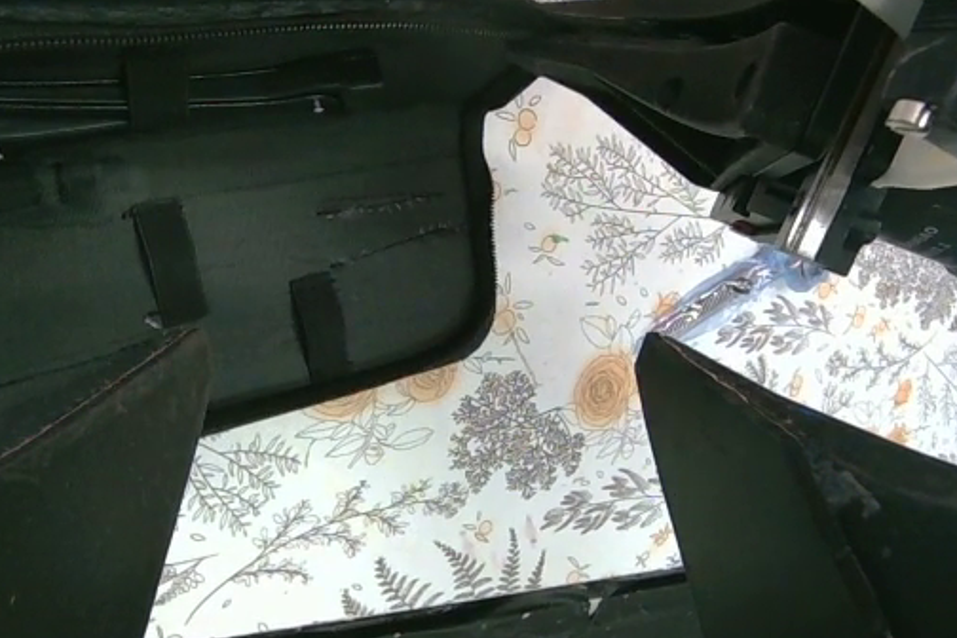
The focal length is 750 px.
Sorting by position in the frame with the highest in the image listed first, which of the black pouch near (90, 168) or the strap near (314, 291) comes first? The black pouch.
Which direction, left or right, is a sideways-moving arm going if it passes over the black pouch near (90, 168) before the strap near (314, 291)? Right.
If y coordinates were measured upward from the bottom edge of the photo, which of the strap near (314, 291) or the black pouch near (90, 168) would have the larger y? The black pouch.
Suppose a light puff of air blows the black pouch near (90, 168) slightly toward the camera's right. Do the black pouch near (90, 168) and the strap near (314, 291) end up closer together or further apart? Closer together.
